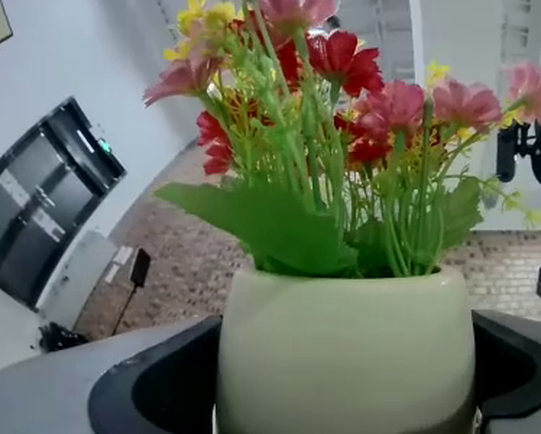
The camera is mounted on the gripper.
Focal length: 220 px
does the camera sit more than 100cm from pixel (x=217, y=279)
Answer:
yes
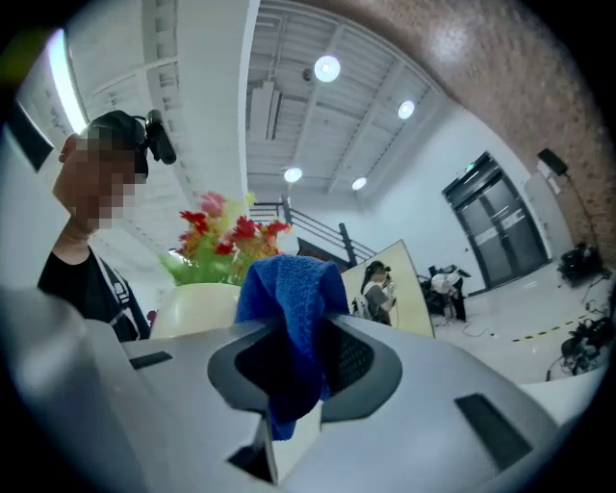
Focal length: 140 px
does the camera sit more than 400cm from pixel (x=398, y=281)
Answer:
no
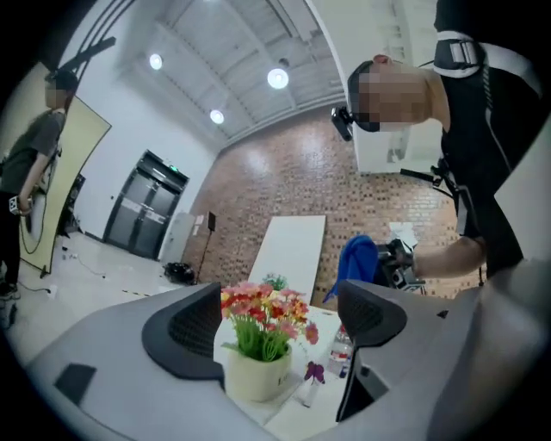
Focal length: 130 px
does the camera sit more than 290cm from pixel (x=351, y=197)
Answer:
no
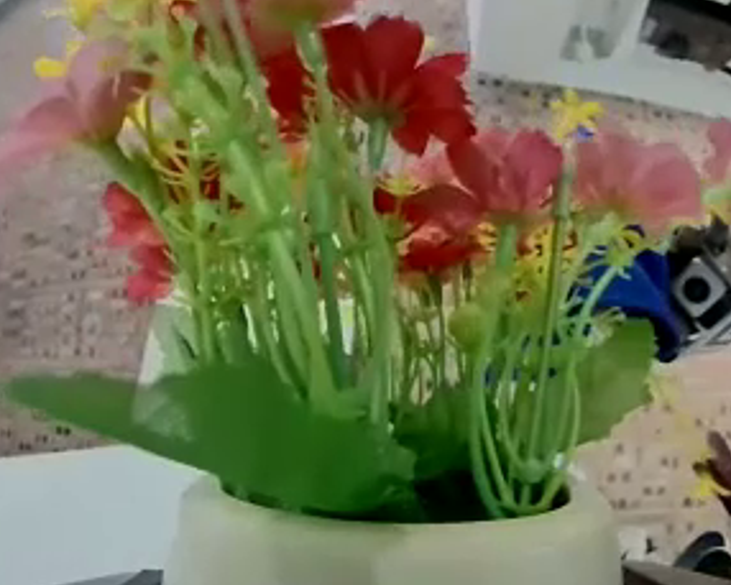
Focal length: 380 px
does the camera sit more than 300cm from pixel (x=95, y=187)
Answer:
no
